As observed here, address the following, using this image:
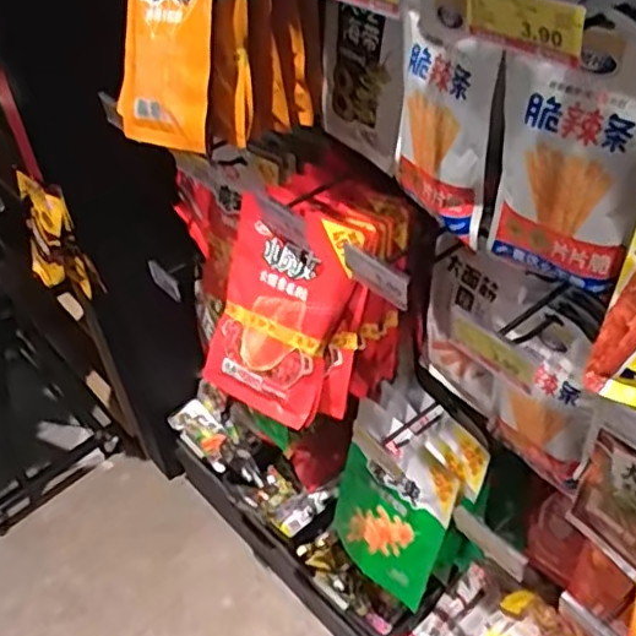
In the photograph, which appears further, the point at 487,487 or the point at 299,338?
the point at 487,487

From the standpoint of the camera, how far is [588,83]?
0.575 meters

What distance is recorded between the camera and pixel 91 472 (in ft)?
6.080

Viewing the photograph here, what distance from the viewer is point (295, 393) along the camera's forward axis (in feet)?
3.036

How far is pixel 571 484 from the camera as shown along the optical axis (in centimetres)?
88.1

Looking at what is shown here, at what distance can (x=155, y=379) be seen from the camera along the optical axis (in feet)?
5.683

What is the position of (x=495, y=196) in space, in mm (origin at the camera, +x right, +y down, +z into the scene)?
(173, -118, 712)

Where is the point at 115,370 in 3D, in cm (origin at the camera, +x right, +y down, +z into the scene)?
(-47.7, 12.4, 175.7)

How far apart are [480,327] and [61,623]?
4.170 feet

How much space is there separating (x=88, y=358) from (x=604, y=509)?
59.23 inches

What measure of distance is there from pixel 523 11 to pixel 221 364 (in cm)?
62.5

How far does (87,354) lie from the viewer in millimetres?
1991

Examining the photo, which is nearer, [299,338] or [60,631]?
[299,338]

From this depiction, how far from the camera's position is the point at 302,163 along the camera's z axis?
1.018 meters

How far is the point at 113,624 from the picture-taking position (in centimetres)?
155.9

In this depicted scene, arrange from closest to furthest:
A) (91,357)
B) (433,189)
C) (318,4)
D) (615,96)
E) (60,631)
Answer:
(615,96), (433,189), (318,4), (60,631), (91,357)

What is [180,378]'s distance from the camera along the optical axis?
1.702 m

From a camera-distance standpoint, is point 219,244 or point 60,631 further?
point 60,631

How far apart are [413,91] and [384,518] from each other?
654mm

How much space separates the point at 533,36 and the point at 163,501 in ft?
4.950

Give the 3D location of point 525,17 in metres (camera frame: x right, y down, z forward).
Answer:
(0.134, -0.194, 0.469)

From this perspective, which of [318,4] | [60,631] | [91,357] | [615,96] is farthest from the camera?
[91,357]

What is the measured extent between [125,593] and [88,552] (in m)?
0.136
